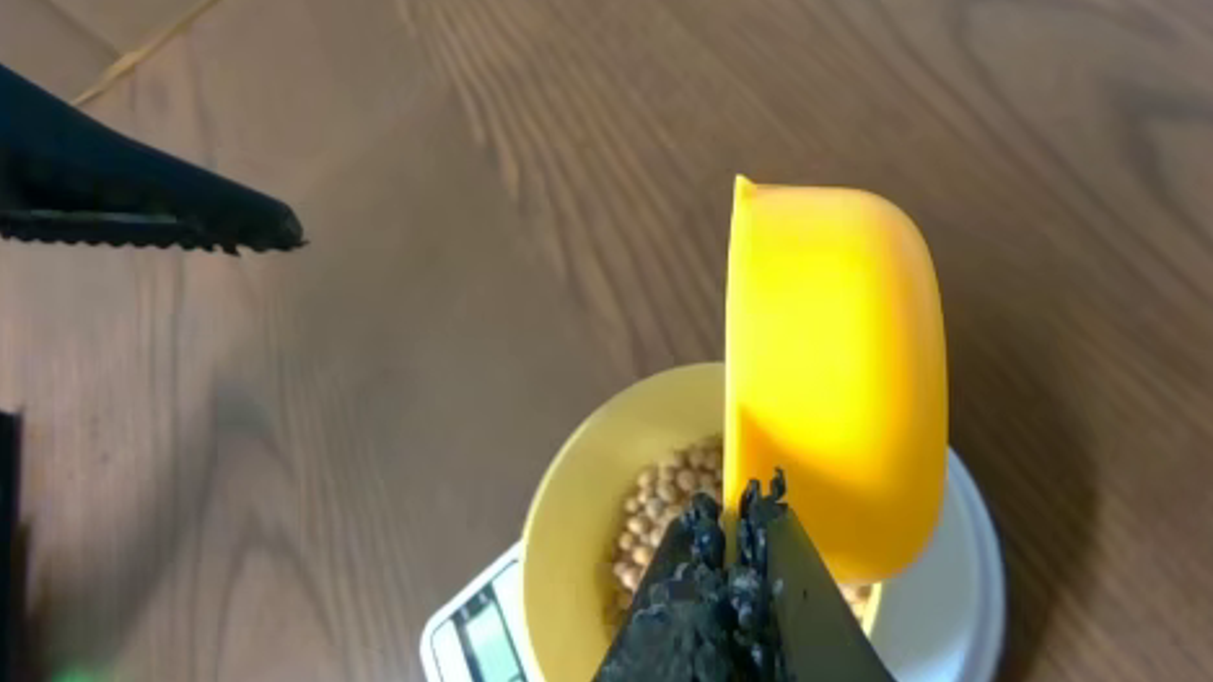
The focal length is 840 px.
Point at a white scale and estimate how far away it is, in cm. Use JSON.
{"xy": [936, 636], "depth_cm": 25.5}
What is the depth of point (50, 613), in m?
0.480
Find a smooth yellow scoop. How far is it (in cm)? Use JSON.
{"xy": [833, 291], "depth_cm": 11.5}
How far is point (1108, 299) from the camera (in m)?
0.324
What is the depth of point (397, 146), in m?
0.568
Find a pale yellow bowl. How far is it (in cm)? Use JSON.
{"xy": [659, 413], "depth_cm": 29.5}
